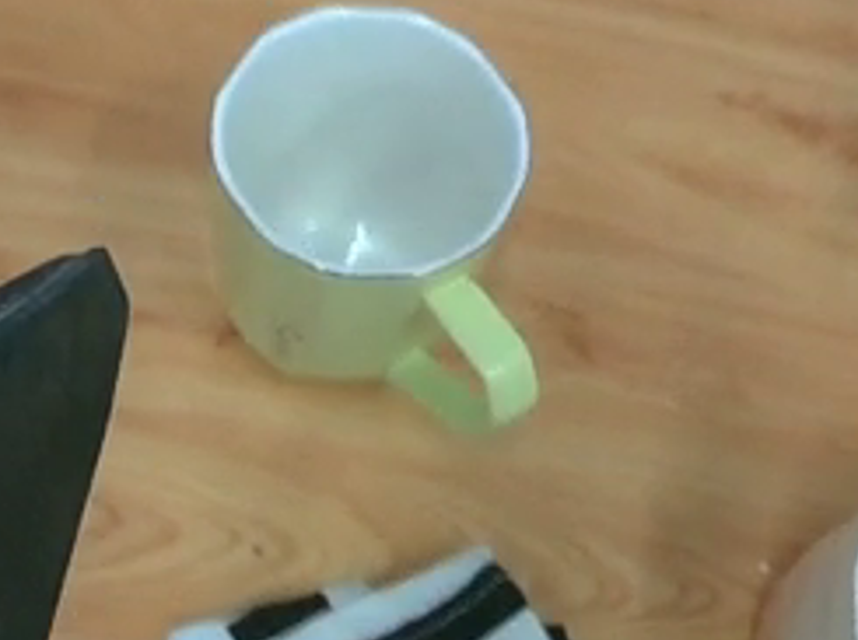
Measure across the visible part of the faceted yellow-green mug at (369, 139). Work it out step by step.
Real size ~ 10.9 cm
Edges: (366, 7), (377, 377)
Size in the image = sqrt((377 - 366)**2 + (377 - 7)**2) = 370 px
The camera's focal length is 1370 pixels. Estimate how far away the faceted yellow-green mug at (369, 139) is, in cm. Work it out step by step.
Depth = focal length * real size / size in the image = 1370 * 10.9 / 370 = 40.4 cm
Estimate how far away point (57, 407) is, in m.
0.13
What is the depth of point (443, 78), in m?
0.39
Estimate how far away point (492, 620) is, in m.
0.39
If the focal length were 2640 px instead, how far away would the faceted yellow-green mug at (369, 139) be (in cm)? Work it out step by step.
Depth = focal length * real size / size in the image = 2640 * 10.9 / 370 = 77.8 cm
